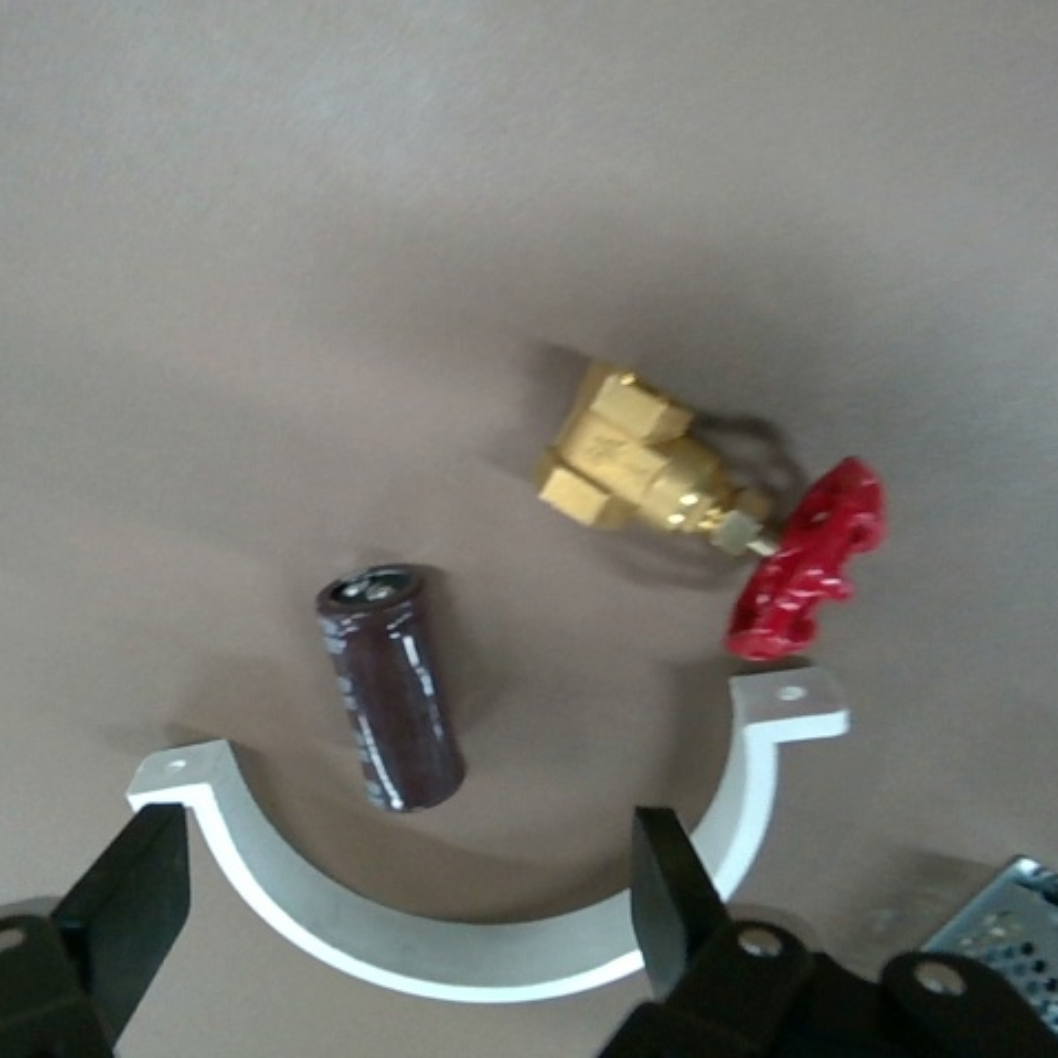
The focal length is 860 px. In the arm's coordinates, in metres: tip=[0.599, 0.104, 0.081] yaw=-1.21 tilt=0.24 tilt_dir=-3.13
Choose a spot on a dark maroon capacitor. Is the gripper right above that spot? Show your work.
Dark maroon capacitor: pixel (392, 690)
Spot straight below the gripper: (444, 689)
Gap right in the picture ≈ -0.013 m
Gap up in the picture ≈ 0.004 m
Picture right, in the arm's axes = (cos(yaw), sin(yaw)) = (cos(-1.21), sin(-1.21)) = (0.353, -0.936)
Picture up, in the arm's axes = (-sin(yaw), cos(yaw)) = (0.936, 0.353)
Move = gap right × picture right + gap up × picture up = -0.013 × (0.353, -0.936) + 0.004 × (0.936, 0.353) = (-0.001, 0.014) m
New position = tip + move = (0.599, 0.104) + (-0.001, 0.014) = (0.598, 0.118) m
Length of the move = √((-0.001)² + 0.014²) = 0.014 m
Lined up (within 0.02 m)? 0.014 < 0.02, so yes
